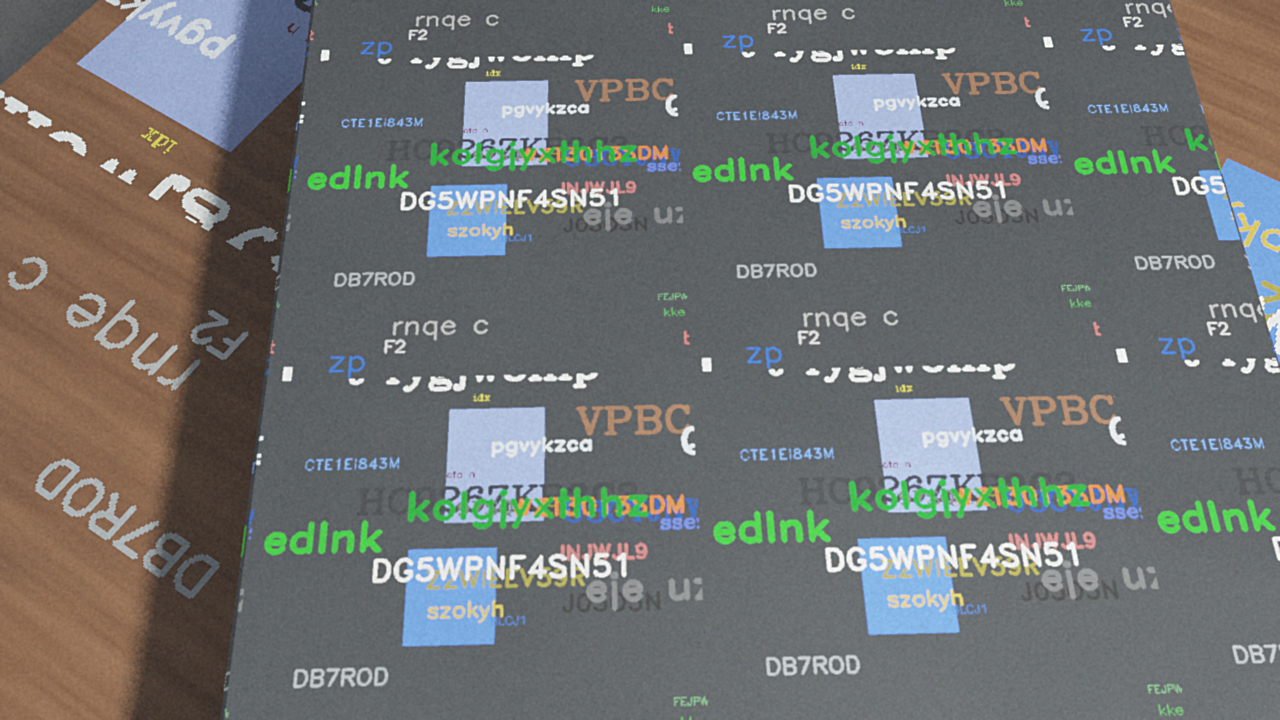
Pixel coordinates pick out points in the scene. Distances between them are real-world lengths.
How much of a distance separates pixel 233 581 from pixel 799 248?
12.7 centimetres

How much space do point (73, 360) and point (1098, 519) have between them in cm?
20.8

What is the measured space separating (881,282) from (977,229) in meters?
0.02

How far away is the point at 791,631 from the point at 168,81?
0.21 meters

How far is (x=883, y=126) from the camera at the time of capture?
0.764ft

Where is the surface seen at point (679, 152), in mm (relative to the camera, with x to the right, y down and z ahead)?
(7, -36, 230)

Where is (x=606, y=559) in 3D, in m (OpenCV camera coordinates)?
(-0.005, 0.029, 0.193)

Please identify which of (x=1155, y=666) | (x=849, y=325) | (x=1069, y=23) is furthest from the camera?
(x=1069, y=23)

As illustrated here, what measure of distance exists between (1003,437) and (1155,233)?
0.05 metres

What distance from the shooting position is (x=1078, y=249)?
0.22 m

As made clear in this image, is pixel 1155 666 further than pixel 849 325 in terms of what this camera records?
No

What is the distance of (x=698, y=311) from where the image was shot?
21.4cm

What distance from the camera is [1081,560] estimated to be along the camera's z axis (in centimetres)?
19.4

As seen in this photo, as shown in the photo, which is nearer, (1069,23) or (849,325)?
(849,325)

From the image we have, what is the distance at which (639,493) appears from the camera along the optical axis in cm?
19.9

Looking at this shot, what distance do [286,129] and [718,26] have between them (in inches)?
4.68

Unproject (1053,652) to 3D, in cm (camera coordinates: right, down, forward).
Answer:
(5.8, 4.1, 18.7)

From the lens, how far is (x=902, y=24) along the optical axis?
0.803 ft

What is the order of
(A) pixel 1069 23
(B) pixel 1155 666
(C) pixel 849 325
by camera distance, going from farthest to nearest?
(A) pixel 1069 23, (C) pixel 849 325, (B) pixel 1155 666

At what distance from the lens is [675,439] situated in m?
0.20

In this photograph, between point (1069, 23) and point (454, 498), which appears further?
point (1069, 23)

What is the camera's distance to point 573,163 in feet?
0.75

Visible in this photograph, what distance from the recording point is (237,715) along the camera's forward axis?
18.2 cm
